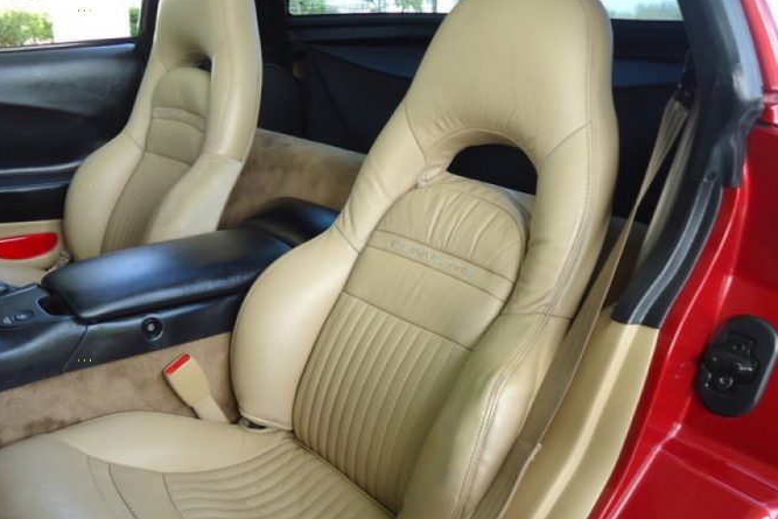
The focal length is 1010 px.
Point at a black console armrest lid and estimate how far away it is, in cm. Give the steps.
Location: (163, 273)
Opposite edges: (54, 294), (287, 247)
Apparent size = sqrt((287 - 54)^2 + (294 - 247)^2) = 238 px
True size: about 33.2 cm
Depth = focal length * true size / apparent size = 1010 * 33.2 / 238 = 140.9 cm
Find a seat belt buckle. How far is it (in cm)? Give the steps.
Location: (193, 387)
Opposite edges: (173, 359), (218, 421)
Apparent size = sqrt((218 - 173)^2 + (421 - 359)^2) = 77 px
True size: about 10.7 cm
Depth = focal length * true size / apparent size = 1010 * 10.7 / 77 = 140.4 cm
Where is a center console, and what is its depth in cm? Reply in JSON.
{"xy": [128, 301], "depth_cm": 134.6}
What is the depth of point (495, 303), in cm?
120.1
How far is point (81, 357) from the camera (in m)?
1.33
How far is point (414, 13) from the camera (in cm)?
187.6
